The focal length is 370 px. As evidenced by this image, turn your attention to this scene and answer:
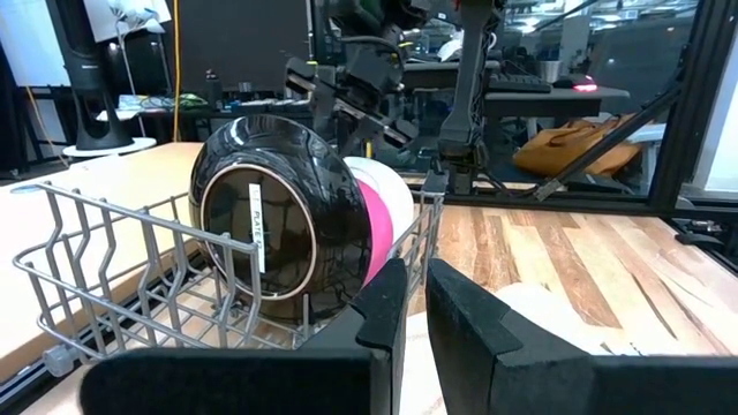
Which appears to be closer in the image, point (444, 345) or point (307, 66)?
point (444, 345)

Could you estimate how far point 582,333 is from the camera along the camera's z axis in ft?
1.32

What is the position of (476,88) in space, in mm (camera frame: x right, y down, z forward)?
(194, -228, 693)

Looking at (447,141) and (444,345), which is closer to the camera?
(444,345)

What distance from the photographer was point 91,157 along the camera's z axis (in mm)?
1965

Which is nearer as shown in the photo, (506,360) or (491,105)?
(506,360)

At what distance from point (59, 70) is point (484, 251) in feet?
17.19

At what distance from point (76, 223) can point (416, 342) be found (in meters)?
0.71

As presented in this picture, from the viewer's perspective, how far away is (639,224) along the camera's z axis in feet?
2.29

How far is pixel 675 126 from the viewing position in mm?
675

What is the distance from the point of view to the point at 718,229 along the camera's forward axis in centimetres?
65.5

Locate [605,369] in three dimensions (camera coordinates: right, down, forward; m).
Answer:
(0.021, 0.014, 0.034)

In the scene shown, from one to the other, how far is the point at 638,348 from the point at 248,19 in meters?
3.19

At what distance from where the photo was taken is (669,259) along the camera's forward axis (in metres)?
0.56

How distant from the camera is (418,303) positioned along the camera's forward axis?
0.46m

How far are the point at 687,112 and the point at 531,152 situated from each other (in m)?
1.21

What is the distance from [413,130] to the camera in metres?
0.48
